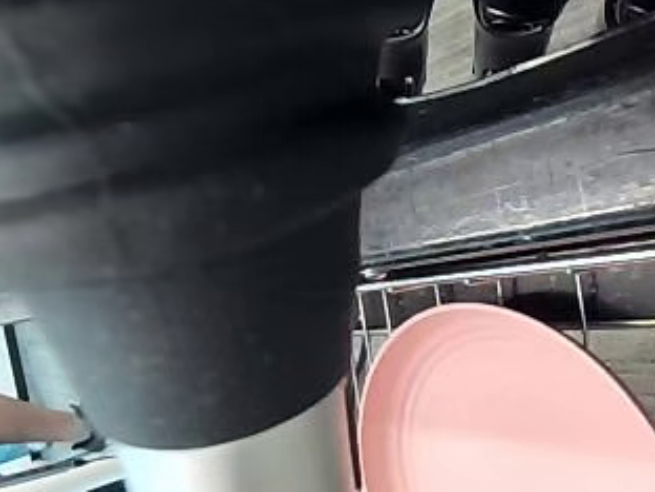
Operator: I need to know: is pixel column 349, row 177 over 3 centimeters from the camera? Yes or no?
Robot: yes
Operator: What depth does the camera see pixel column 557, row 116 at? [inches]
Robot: 4.9 inches
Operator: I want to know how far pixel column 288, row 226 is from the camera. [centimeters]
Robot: 6.3 centimeters
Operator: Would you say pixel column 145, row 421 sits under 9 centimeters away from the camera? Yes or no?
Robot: yes
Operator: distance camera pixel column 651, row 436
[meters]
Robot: 0.242 meters
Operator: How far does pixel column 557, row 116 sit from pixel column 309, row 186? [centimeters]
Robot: 8.1 centimeters
